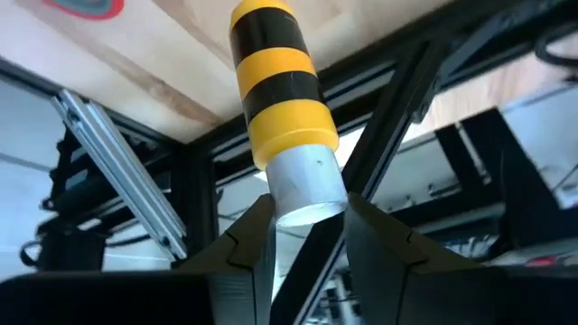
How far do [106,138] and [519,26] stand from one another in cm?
30.9

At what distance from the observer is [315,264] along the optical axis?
184 millimetres

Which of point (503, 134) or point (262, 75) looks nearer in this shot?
point (262, 75)

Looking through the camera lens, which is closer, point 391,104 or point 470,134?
point 391,104

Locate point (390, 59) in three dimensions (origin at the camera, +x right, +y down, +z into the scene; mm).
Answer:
(71, -71, 204)

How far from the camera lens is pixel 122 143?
8.98 inches

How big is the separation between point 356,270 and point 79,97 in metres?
0.23

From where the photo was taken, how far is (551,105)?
6.524ft

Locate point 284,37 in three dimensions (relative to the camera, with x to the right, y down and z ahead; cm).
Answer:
(-0.1, -4.8, 11.5)

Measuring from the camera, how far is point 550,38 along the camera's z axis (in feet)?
0.68

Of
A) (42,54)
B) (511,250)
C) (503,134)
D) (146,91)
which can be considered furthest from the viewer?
(503,134)

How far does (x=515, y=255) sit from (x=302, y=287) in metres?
0.54

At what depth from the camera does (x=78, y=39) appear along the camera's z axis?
0.17m

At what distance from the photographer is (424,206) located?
2.030ft

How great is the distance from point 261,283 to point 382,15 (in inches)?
7.46

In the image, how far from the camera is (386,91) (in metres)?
0.20

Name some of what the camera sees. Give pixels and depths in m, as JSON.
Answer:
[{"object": "paint bottle", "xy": [288, 126], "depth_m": 0.098}]

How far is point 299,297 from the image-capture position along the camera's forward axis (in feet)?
0.60
